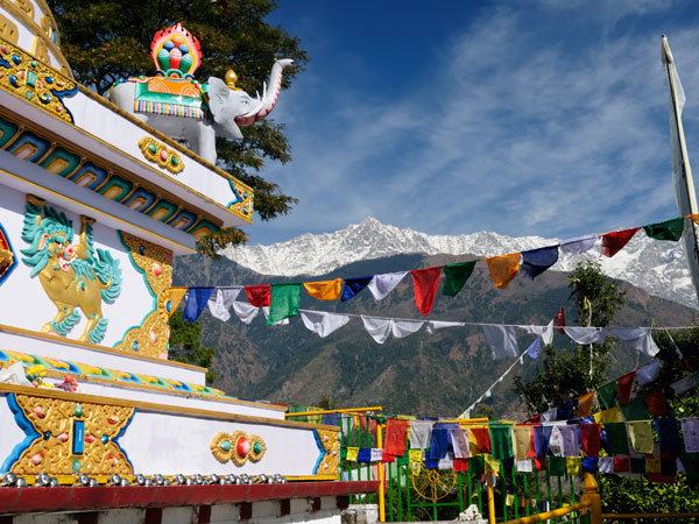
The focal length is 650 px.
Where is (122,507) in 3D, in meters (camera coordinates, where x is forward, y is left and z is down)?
(4.82, 1.67, 1.81)

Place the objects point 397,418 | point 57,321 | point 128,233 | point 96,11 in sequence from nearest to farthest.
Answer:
point 57,321
point 128,233
point 397,418
point 96,11

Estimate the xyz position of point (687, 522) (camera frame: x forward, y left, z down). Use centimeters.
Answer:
(1262, -652, 502)

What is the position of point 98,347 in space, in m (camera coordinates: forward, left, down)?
(7.23, 2.77, 0.95)

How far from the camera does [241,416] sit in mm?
6512

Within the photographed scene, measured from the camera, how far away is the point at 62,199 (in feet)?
24.8

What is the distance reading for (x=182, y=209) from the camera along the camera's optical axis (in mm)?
9336

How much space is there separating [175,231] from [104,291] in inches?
69.8

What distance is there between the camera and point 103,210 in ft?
26.8

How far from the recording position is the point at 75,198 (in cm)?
777

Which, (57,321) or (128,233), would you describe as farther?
(128,233)

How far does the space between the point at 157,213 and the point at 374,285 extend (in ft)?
12.1

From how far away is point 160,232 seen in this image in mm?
9203

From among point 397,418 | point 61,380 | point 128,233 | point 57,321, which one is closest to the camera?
point 61,380

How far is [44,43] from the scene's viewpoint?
398 inches

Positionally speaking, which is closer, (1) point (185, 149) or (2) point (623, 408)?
(1) point (185, 149)

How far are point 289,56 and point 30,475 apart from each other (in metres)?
18.8

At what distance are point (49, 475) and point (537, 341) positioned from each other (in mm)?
11957

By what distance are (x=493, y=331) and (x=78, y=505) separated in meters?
8.00

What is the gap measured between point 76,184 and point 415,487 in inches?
366

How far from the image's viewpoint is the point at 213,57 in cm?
2014

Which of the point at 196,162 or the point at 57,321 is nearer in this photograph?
the point at 57,321

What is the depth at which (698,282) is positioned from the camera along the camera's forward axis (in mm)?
7621
